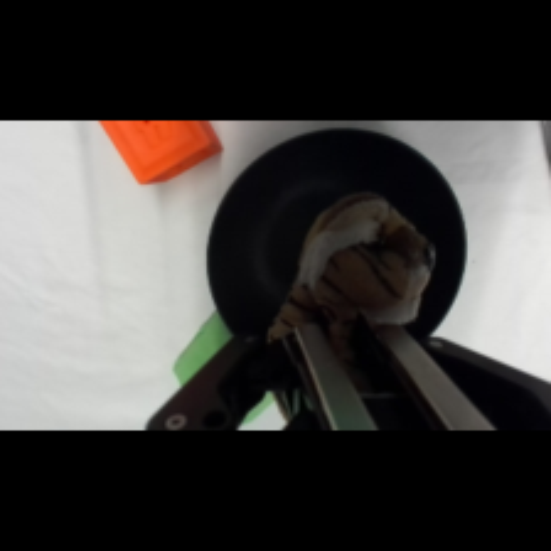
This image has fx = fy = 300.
Q: Distance of the spot at (377, 257) from the lens in cm? Leave out the unit.
A: 11.9
Q: What's the distance from my viewpoint to the spot at (421, 303) in cm? Leave out the unit.
A: 23.0
Q: depth of the spot at (207, 348)
Report lengths in cm. Leave out the unit.
A: 27.5
